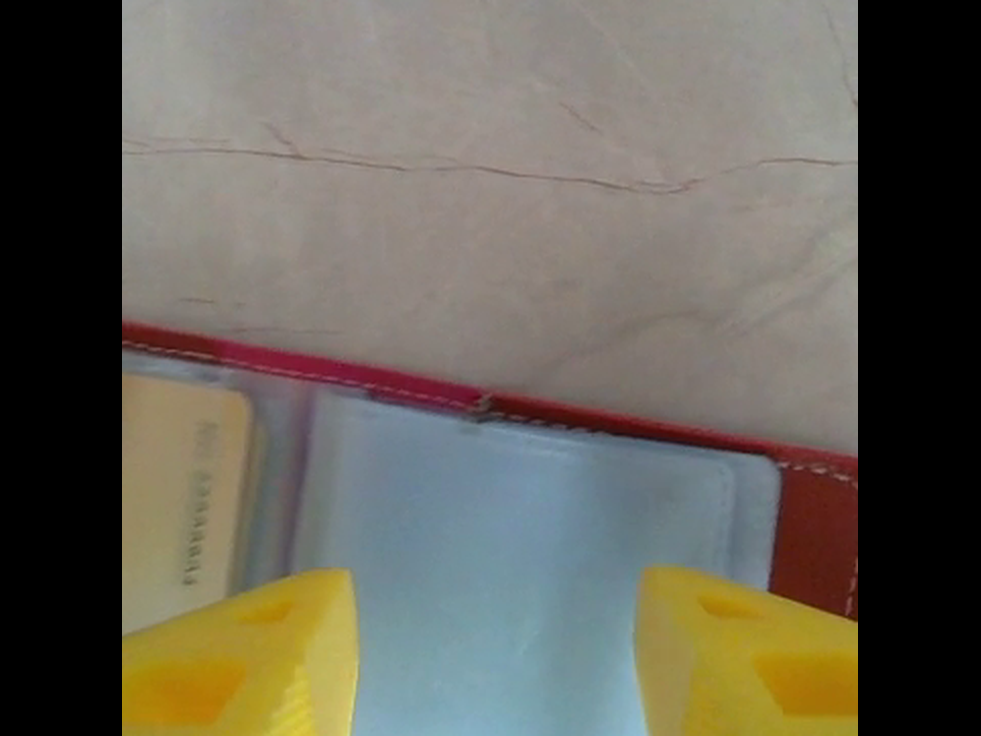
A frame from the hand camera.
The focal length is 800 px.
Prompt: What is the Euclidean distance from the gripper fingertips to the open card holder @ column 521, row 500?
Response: Around 2.7 cm, I'd say.

